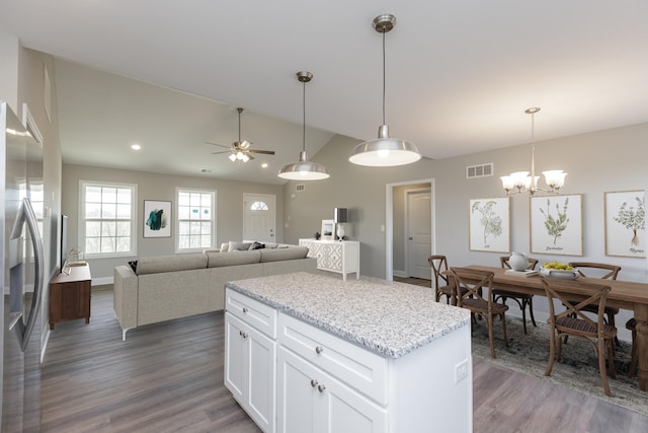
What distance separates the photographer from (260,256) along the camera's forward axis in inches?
177

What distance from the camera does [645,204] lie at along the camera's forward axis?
346cm

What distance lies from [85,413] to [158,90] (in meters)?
4.48

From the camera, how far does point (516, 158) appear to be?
175 inches

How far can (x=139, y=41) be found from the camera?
79.7 inches

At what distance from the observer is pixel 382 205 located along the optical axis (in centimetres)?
660

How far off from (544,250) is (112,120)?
7032mm

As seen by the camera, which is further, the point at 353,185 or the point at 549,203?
the point at 353,185

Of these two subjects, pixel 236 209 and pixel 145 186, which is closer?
pixel 145 186

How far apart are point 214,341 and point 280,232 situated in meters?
5.91

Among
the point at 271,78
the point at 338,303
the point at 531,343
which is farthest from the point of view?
the point at 531,343

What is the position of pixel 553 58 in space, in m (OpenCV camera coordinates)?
(1.62, -1.11, 2.14)

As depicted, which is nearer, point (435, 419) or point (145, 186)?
point (435, 419)

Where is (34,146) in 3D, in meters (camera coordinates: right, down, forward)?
(-1.53, -0.37, 1.61)

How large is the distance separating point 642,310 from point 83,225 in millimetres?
8428

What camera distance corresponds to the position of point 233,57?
2.22 meters

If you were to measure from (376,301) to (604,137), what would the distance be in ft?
13.1

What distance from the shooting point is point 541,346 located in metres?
3.25

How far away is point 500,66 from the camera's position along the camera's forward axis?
2.27 m

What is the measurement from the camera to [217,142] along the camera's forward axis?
253 inches

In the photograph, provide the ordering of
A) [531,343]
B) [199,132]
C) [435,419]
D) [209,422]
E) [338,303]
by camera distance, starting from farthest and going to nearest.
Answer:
[199,132] > [531,343] > [209,422] > [338,303] > [435,419]

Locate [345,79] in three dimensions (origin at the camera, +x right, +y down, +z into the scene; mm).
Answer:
(182, -1140, 2531)

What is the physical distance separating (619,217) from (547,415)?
283 centimetres
